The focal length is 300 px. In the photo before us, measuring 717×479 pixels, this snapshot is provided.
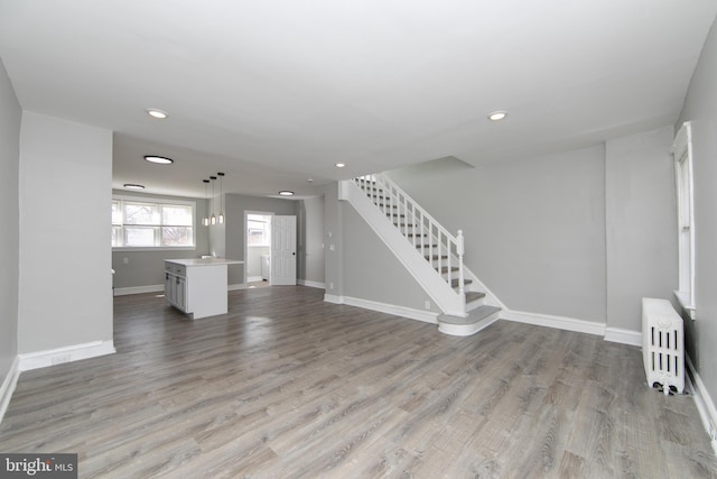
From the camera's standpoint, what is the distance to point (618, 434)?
6.51 ft

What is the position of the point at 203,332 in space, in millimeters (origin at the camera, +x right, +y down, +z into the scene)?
(-2205, 1321, 4211)

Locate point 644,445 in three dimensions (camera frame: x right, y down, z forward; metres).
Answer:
(1.81, 1.31, 1.88)

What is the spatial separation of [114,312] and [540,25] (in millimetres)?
7019

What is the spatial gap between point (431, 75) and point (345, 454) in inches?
104

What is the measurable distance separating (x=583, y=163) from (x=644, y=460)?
3675 mm

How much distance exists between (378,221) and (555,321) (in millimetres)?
3200

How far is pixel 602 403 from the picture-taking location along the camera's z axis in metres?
2.37

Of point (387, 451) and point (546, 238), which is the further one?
point (546, 238)

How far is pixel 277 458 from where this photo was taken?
177cm

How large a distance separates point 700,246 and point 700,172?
554 millimetres

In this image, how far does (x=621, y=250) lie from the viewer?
3650 mm

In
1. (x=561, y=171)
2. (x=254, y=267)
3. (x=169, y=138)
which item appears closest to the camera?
(x=169, y=138)

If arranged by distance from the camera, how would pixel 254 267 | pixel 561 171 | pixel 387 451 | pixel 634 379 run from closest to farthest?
pixel 387 451 < pixel 634 379 < pixel 561 171 < pixel 254 267

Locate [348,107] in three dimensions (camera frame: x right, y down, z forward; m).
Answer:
(-0.09, -1.22, 2.73)

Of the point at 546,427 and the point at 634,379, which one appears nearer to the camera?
the point at 546,427

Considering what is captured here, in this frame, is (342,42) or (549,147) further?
(549,147)

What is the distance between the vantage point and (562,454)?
1.80 metres

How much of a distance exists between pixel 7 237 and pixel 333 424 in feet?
10.0

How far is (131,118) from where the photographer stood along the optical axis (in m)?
2.96

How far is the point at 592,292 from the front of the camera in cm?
411

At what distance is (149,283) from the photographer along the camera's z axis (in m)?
7.63

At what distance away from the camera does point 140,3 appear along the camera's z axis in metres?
1.53
